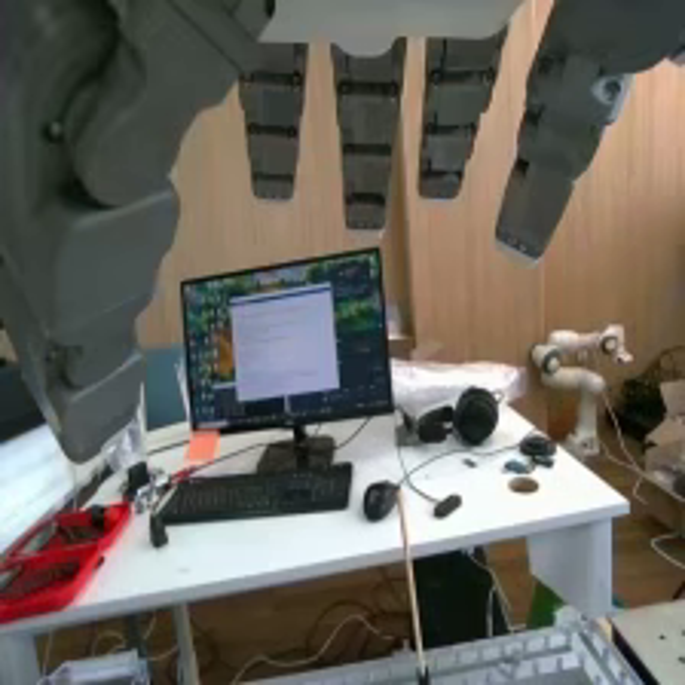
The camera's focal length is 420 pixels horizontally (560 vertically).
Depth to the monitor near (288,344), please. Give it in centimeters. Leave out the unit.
108.1
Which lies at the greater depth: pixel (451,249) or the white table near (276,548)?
pixel (451,249)
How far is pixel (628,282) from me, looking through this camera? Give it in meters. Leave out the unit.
2.688
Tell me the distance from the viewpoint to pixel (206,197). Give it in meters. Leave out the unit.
2.526
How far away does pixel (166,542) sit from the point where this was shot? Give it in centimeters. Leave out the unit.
85.7
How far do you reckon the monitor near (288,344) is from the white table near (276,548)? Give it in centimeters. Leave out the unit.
40.9
